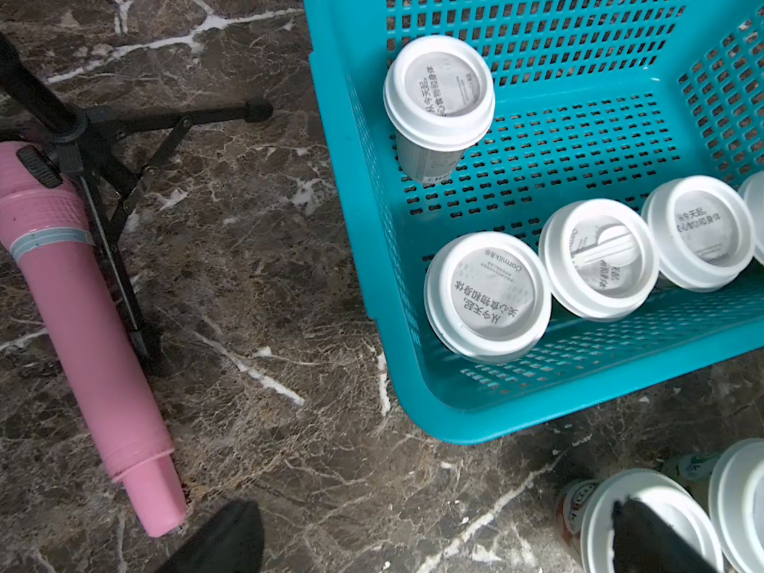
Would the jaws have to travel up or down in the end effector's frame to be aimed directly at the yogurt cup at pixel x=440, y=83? up
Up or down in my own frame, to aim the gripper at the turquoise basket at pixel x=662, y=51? up
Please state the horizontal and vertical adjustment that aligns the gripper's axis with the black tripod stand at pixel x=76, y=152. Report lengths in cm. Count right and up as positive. -18.7, 5.1
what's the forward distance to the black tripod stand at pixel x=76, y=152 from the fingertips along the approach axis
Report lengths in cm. 15.7
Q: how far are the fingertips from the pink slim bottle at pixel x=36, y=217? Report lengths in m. 0.281
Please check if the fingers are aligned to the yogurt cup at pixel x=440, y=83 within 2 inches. no
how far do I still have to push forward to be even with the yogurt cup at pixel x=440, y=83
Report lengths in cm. 21.9
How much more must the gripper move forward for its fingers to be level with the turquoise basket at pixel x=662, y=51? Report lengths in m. 0.347
